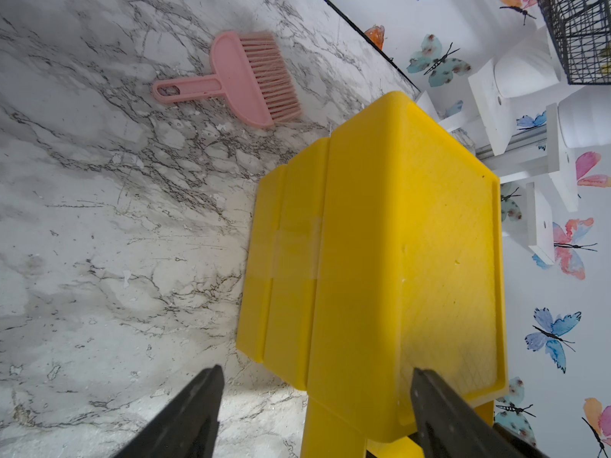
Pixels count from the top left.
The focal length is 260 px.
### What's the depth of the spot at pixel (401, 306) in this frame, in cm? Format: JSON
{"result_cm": 14.5}

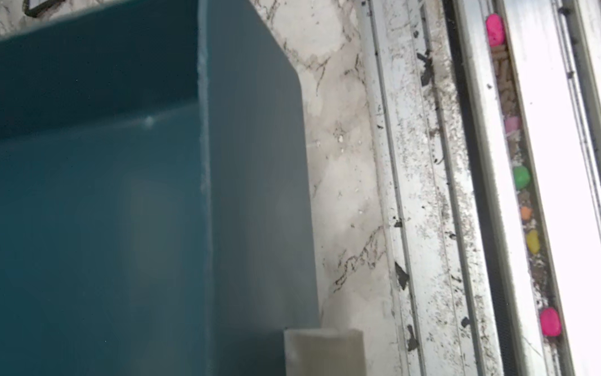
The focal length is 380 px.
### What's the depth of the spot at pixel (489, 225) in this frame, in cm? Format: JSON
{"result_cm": 18.9}

